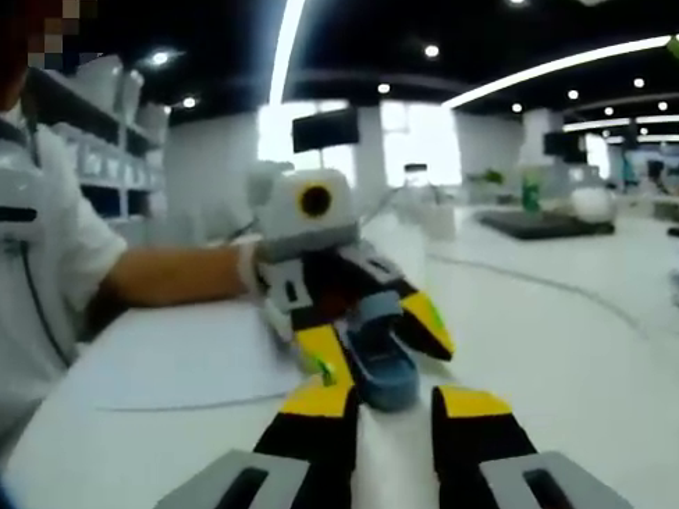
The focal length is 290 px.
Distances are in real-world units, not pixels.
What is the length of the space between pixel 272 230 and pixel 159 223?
107.47 inches

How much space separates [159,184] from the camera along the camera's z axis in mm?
3087

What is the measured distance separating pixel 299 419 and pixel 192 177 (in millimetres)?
4875

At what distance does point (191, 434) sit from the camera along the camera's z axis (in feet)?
0.400

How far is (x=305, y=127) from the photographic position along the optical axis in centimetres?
229.9

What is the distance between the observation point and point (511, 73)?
3.358m

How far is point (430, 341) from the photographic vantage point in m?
0.158

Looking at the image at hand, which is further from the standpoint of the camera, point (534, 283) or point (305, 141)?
point (305, 141)

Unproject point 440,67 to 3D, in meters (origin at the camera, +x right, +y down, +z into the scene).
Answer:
(1.457, -2.957, 3.772)

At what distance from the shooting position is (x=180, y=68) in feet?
9.315

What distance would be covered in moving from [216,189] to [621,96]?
22.906 feet

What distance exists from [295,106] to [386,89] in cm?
155.9

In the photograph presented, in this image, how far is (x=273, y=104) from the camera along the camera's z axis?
4.273 metres

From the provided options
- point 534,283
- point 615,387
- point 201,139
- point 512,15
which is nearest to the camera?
point 615,387

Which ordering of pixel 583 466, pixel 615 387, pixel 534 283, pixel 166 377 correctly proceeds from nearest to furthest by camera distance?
pixel 583 466, pixel 615 387, pixel 166 377, pixel 534 283

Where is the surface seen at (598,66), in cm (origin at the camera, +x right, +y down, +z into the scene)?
(380.8, -300.1, 248.8)

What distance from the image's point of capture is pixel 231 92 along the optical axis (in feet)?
13.426

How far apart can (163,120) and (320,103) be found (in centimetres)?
253.7

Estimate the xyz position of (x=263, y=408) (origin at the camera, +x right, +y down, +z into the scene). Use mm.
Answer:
(-45, 84, 145)

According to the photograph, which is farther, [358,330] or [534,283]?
[534,283]

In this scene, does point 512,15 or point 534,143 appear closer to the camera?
point 512,15

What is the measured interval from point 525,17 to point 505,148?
3166 mm

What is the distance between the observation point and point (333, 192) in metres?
0.216
